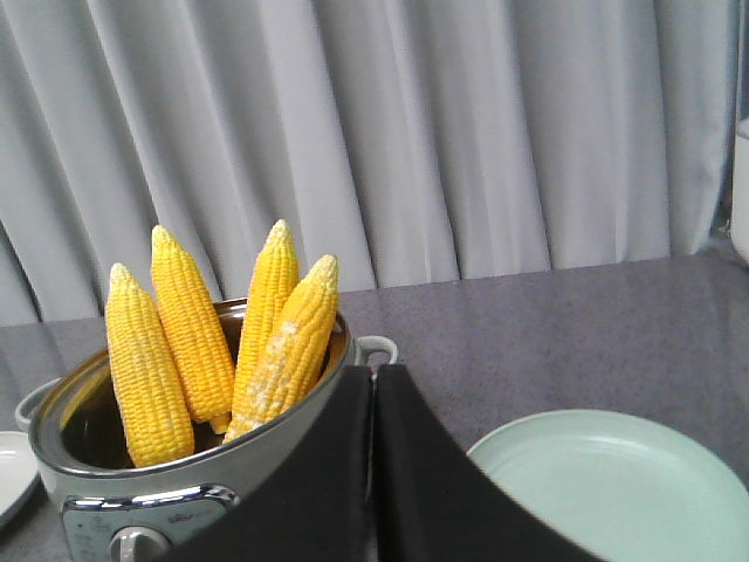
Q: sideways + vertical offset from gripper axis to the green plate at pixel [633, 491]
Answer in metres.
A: right 0.187 m, down 0.229 m
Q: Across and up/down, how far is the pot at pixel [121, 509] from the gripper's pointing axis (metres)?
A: left 0.145 m, down 0.184 m
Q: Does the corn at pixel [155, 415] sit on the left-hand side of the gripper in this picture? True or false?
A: true
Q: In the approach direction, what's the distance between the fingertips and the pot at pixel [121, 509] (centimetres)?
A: 16.6 cm
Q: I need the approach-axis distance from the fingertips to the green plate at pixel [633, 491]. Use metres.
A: 0.227 m
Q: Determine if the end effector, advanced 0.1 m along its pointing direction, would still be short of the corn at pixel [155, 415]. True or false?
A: true
